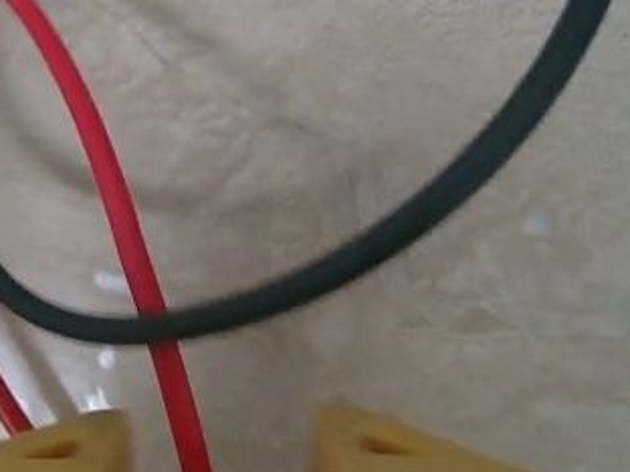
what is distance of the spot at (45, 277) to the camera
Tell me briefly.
Roughly 10.9 cm.
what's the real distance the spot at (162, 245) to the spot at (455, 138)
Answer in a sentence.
The distance is about 4.1 cm.
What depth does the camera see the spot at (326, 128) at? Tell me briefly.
About 10.4 cm from the camera.
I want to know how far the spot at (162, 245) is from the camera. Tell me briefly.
About 10.8 cm from the camera.
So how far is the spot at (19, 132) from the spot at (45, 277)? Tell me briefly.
Around 2.1 cm, point to point.
